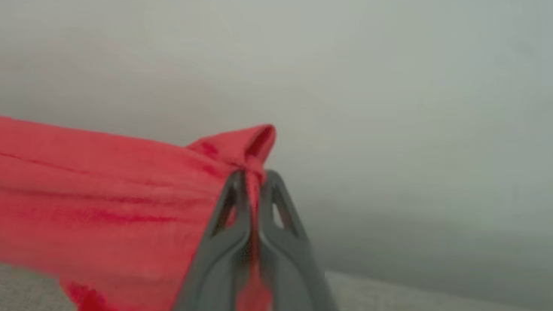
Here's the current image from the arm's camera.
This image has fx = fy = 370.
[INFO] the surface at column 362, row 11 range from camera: 214 mm
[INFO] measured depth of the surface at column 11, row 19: 243 mm
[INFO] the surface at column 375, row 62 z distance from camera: 236 mm
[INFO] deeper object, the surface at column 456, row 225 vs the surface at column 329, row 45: The surface at column 456, row 225
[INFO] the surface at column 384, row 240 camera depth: 376 mm
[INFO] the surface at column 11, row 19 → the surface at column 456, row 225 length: 395 mm
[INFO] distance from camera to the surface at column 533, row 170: 283 mm
